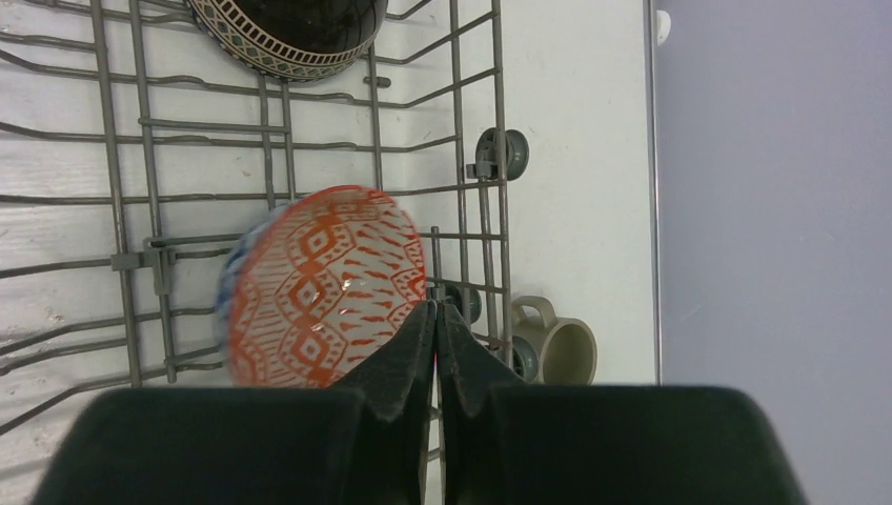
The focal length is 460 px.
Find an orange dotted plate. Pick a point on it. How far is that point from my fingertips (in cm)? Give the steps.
Where the fingertips would meet: pixel (433, 307), depth ≈ 14.9 cm
Orange dotted plate: pixel (329, 288), depth ≈ 20.4 cm
Forward = object depth − fingertip depth = 20.4 − 14.9 = 5.5 cm
Right of the fingertips ≈ -4.7 cm
Down from the fingertips ≈ -0.2 cm
Distance = √(forward² + right² + down²) = √(5.5² + (-4.7)² + (-0.2)²) = 7.2 cm
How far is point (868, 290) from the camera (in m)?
0.415
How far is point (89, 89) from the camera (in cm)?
21.0
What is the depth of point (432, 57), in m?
0.321
